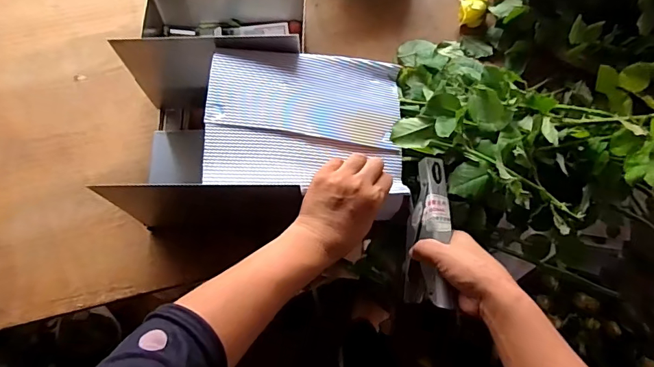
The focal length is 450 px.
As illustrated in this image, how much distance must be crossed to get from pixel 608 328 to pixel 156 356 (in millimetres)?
1274

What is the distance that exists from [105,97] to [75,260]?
0.772 ft

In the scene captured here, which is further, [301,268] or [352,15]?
[352,15]

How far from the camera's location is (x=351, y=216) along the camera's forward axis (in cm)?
40.3

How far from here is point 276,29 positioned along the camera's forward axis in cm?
63.5

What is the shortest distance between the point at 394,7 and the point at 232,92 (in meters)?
0.351

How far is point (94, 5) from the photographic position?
684mm

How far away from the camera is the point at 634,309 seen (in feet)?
4.106

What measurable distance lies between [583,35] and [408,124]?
32.6 cm

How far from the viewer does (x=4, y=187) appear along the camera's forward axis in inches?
23.14

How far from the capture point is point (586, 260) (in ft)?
3.735

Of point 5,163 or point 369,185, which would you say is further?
point 5,163

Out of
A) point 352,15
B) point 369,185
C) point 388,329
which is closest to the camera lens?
point 369,185

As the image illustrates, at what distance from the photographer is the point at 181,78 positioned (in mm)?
592

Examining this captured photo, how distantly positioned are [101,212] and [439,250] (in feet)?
1.399

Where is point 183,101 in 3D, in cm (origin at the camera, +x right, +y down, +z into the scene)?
(-19.6, -11.2, 61.0)

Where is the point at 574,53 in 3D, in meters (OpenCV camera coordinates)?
(0.342, -0.181, 0.620)

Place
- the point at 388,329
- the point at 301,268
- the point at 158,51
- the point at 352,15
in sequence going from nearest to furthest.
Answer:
the point at 301,268
the point at 158,51
the point at 352,15
the point at 388,329

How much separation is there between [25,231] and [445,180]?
0.522 metres

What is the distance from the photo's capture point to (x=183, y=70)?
58.8cm

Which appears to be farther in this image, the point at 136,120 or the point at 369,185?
the point at 136,120

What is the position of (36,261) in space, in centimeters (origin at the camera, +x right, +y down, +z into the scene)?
(-36.3, 9.8, 56.0)

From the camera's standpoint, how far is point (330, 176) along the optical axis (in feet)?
1.358
